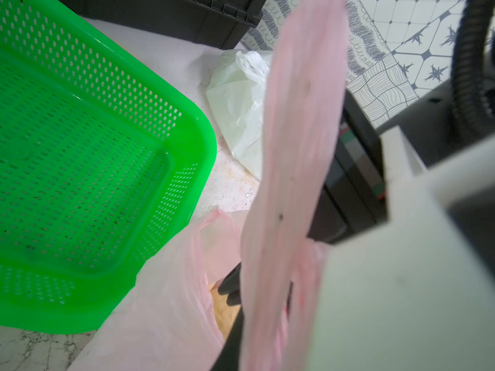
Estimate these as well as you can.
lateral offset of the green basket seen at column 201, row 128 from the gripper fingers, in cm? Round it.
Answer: 10 centimeters left
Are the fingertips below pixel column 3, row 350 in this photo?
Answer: no
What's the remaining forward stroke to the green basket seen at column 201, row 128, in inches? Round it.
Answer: 10 inches
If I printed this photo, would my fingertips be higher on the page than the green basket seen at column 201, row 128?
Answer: no
